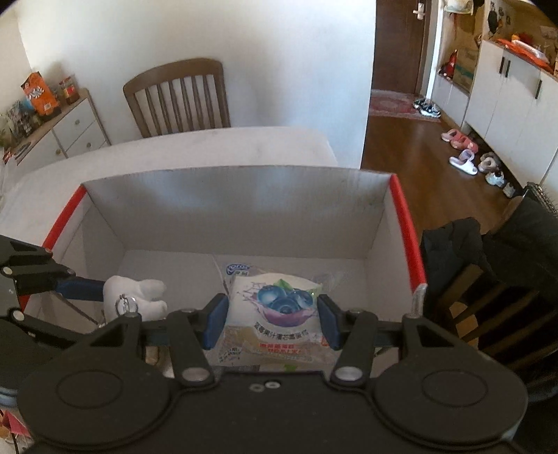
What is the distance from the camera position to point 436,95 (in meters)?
1.94

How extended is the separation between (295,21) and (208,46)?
349 millimetres

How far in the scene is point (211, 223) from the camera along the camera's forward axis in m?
0.23

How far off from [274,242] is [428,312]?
1.626 ft

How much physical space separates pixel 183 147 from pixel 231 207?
266mm

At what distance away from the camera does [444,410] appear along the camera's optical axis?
37mm

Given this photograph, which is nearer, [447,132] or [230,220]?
[230,220]

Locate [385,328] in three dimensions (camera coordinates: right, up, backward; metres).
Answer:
(0.041, -0.033, -0.085)

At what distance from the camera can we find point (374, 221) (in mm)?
199

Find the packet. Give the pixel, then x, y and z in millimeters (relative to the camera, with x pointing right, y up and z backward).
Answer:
[276, 314], at (1, -38, -127)

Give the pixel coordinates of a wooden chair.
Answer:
(178, 97)

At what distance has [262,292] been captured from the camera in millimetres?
136

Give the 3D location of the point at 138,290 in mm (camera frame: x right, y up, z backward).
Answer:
(-100, -38, -171)

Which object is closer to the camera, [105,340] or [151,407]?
[151,407]

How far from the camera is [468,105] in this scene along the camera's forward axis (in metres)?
1.51

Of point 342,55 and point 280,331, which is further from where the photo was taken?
point 342,55

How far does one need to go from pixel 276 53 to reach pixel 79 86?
953 mm

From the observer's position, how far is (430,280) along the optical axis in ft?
1.61

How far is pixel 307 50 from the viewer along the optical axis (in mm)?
811

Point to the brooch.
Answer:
(136, 297)
